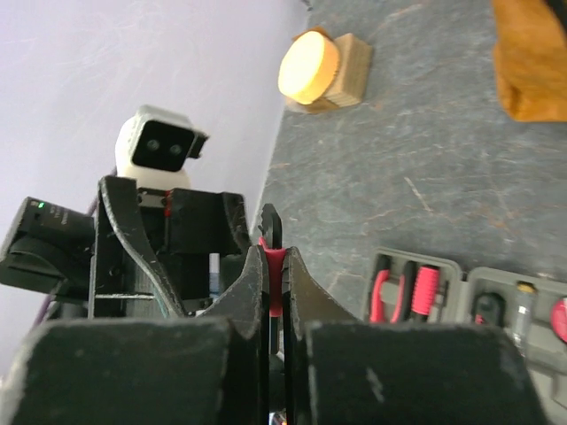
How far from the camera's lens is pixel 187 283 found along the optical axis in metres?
0.265

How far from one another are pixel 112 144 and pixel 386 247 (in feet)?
1.664

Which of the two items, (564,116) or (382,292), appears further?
(382,292)

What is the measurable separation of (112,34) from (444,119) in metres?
0.557

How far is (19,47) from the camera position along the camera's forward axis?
53.2cm

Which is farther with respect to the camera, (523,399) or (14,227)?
(14,227)

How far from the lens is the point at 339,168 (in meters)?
0.573

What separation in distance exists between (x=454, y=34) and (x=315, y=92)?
0.204 metres

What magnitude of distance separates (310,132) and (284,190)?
12.3 cm

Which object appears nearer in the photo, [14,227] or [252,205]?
[14,227]

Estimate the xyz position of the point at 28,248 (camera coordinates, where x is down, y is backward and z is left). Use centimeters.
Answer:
(2.6, -25.6, 18.9)

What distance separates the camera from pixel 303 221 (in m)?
0.626

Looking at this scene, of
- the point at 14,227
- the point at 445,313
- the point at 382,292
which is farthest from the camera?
the point at 382,292

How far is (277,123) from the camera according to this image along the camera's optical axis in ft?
2.470

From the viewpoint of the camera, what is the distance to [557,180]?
331 mm

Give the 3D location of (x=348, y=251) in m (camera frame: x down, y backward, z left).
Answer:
(0.056, -0.528, -0.101)

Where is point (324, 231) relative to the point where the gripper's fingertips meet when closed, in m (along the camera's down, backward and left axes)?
(0.012, -0.427, -0.073)

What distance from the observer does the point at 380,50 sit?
54.7 centimetres

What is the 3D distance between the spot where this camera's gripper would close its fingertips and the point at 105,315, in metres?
0.131

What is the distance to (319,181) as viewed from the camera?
609 mm

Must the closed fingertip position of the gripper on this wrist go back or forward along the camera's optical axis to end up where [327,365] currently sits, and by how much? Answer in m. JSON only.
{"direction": "back", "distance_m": 0.117}

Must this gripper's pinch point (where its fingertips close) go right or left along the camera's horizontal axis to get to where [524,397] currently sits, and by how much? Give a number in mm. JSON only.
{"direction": "right", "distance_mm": 24}

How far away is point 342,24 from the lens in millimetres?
634

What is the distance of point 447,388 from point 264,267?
8.8cm

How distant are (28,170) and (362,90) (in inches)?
22.12

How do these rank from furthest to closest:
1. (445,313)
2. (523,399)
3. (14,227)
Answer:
(445,313)
(14,227)
(523,399)

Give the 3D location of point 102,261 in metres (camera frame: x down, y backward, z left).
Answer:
(0.030, -0.214, 0.112)
